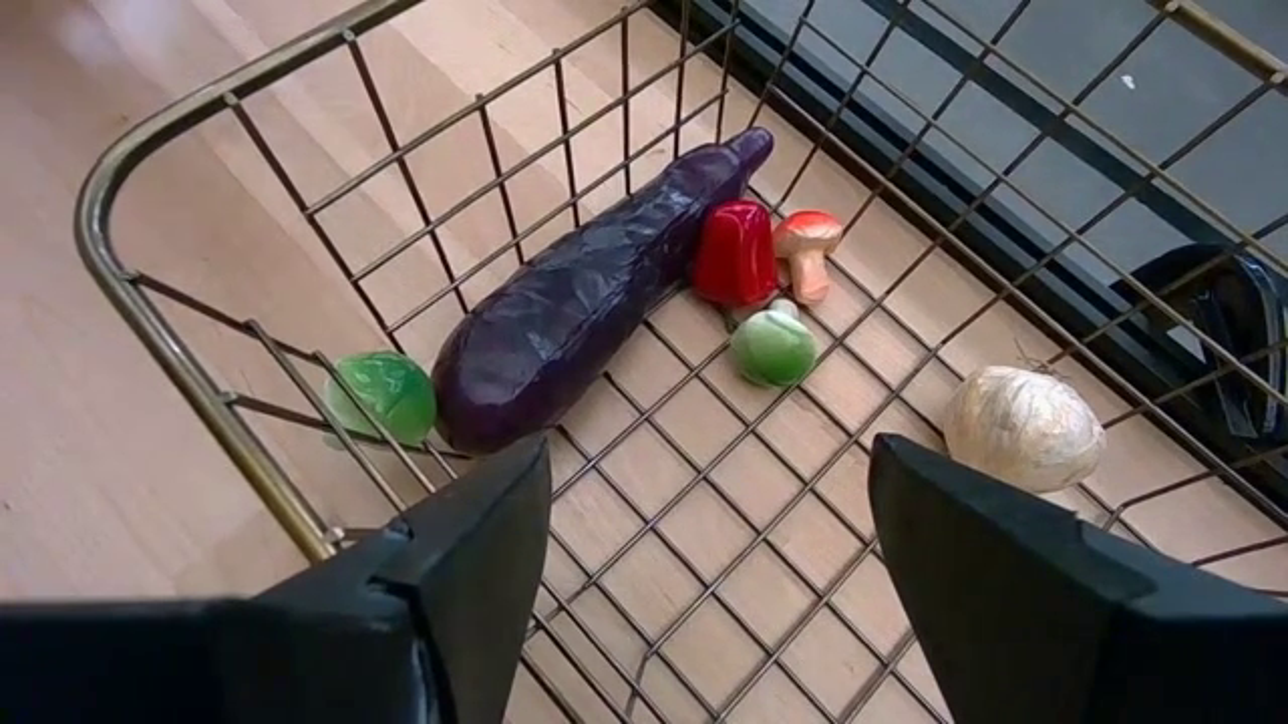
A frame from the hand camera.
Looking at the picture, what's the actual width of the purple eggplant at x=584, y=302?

Around 3.9 cm.

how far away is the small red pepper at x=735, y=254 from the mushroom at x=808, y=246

Around 3.5 cm.

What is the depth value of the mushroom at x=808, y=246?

Around 25.7 cm.

